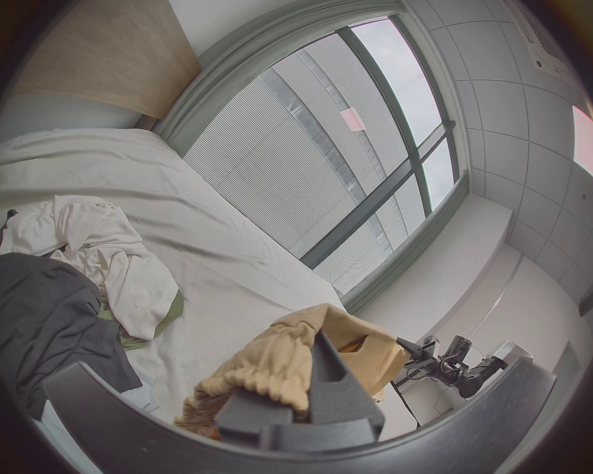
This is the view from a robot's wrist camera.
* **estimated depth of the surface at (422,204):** 1.65m
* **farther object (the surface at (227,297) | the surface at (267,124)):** The surface at (267,124)
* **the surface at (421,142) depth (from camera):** 1.35m
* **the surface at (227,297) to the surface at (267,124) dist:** 1.09m
